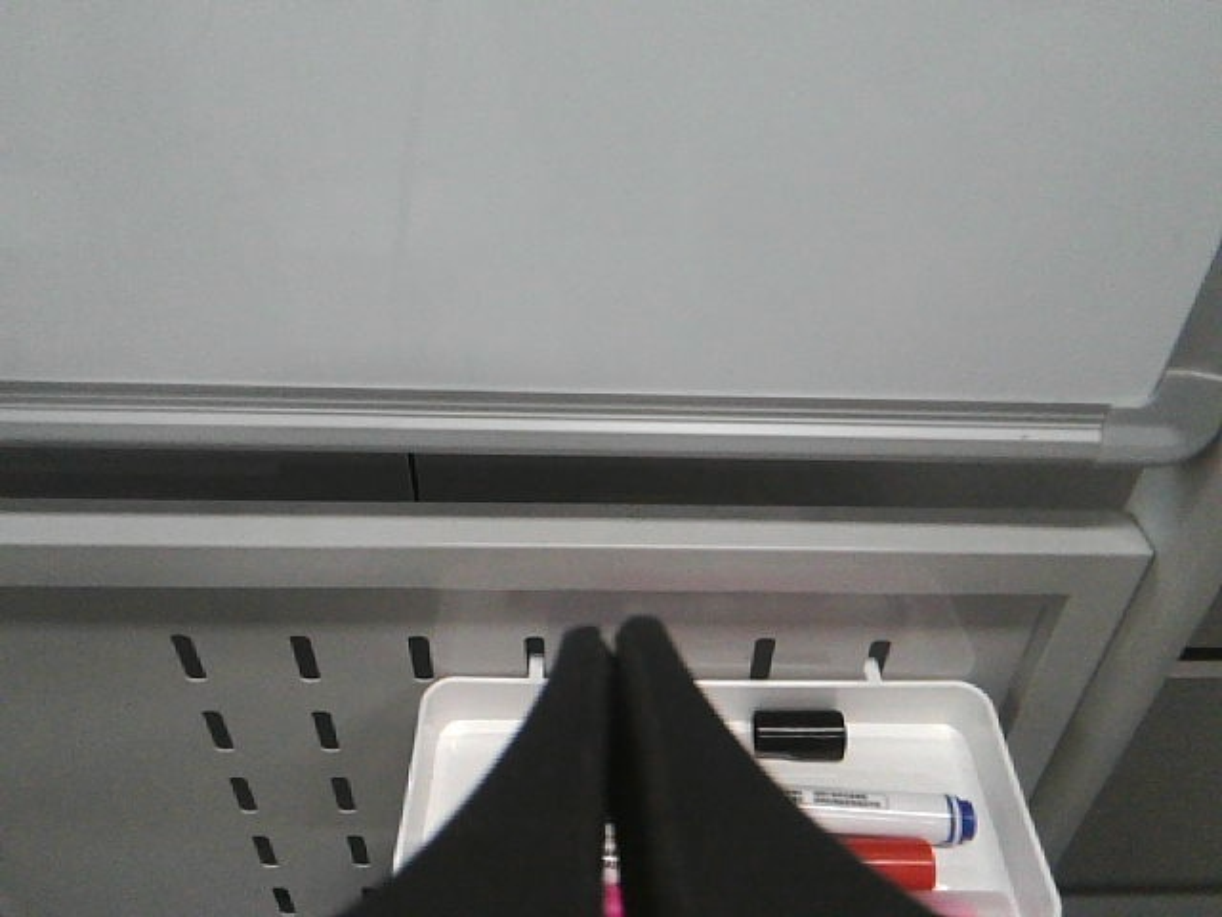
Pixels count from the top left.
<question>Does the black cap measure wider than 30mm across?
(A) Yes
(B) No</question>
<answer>(B)</answer>
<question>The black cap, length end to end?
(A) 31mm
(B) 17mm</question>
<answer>(A)</answer>
